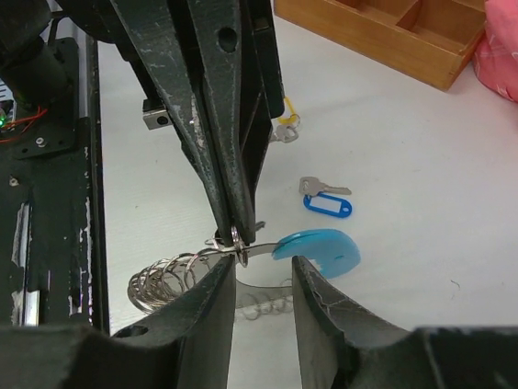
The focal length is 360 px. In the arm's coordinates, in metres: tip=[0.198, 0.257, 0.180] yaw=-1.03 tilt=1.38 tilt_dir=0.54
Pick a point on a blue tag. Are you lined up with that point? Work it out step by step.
Blue tag: at (336, 207)
Going straight down, the gripper lands at: (270, 338)
Gap right in the image ≈ 0.067 m
Gap up in the image ≈ 0.124 m
Image right, in the arm's axes = (cos(yaw), sin(yaw)) = (cos(-1.03), sin(-1.03)) = (0.515, -0.857)
Image up, in the arm's axes = (-sin(yaw), cos(yaw)) = (0.857, 0.515)
Move = gap right × image right + gap up × image up = 0.067 × (0.515, -0.857) + 0.124 × (0.857, 0.515) = (0.141, 0.006) m
Target = tip + move = (0.198, 0.257) + (0.141, 0.006) = (0.339, 0.263) m
Length of the move = √(0.141² + 0.006²) = 0.141 m
Lined up (within 0.02 m)? 0.141 ≥ 0.02, so no
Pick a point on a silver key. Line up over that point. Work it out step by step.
Silver key: at (309, 186)
Going straight down, the gripper lands at: (270, 338)
Gap right in the image ≈ 0.042 m
Gap up in the image ≈ 0.150 m
Image right, in the arm's axes = (cos(yaw), sin(yaw)) = (cos(-1.03), sin(-1.03)) = (0.515, -0.857)
Image up, in the arm's axes = (-sin(yaw), cos(yaw)) = (0.857, 0.515)
Move = gap right × image right + gap up × image up = 0.042 × (0.515, -0.857) + 0.150 × (0.857, 0.515) = (0.150, 0.041) m
Target = tip + move = (0.198, 0.257) + (0.150, 0.041) = (0.348, 0.298) m
Length of the move = √(0.150² + 0.041²) = 0.156 m
Already lined up (within 0.02 m)? 0.156 ≥ 0.02, so no
